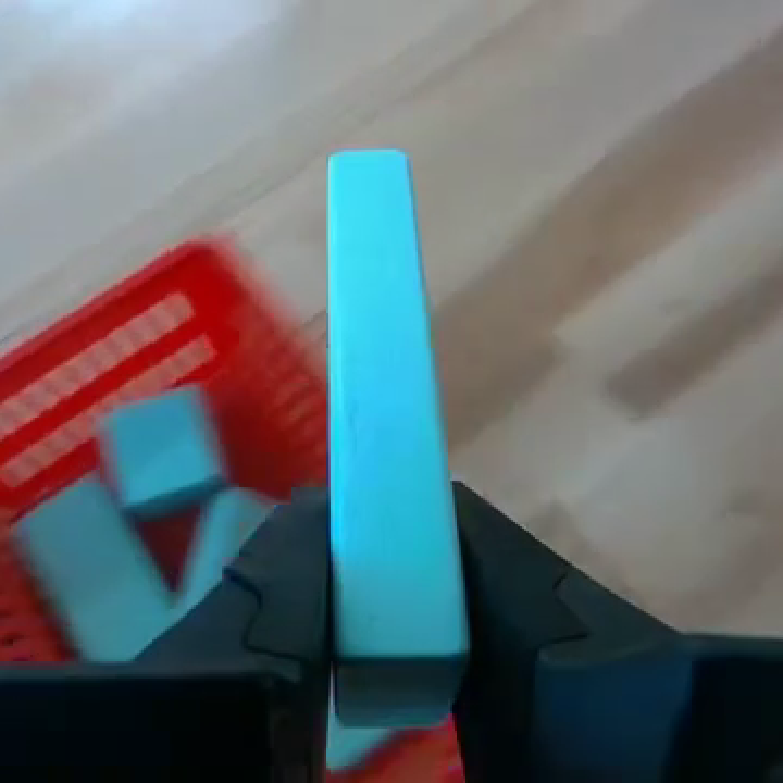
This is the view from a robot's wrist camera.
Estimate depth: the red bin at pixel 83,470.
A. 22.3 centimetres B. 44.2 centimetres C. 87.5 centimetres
A.
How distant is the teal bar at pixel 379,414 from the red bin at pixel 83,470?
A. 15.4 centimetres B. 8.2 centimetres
A.
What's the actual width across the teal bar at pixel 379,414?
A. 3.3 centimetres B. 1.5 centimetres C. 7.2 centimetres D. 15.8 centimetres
B.
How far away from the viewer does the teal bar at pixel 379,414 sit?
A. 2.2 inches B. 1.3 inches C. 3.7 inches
C.
